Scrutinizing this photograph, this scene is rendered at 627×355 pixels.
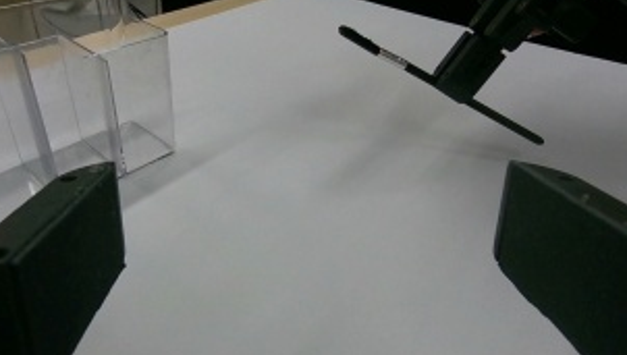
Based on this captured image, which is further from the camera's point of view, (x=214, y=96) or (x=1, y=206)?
(x=214, y=96)

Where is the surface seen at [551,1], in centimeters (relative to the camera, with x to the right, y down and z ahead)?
(12.6, -9.5, 24.6)

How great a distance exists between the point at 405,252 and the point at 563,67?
1.164ft

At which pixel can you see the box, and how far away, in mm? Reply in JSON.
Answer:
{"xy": [32, 98], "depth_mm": 211}

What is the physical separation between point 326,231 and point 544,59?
380 mm

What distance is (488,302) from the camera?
9.47 inches

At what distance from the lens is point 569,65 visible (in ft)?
1.653

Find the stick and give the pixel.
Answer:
[385, 55]

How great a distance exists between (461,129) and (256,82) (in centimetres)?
18.3

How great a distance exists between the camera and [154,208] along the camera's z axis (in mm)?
266

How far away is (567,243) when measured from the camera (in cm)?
8.3

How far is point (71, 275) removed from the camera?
0.236ft

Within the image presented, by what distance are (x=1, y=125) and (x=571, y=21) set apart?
0.309 m

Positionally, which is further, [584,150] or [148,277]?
[584,150]

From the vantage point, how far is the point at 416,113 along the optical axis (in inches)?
15.43

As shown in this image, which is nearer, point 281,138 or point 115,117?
point 115,117

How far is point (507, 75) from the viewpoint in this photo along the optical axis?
1.539ft

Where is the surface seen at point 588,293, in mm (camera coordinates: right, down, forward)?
(45, 19, 79)

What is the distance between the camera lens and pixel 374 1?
49.16 inches
